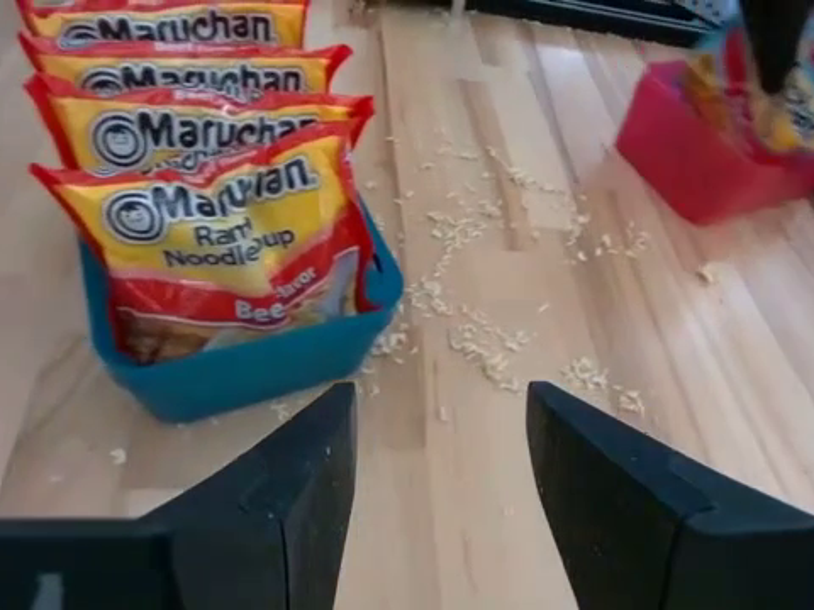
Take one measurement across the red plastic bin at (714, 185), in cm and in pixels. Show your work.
Actual size ≈ 14.9 cm
Edges: (629, 107), (784, 201)
Apparent size = √((784 − 629)² + (201 − 107)²) = 181 px
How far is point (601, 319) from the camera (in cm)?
34.7
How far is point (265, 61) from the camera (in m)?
0.244
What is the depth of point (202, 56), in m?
0.235
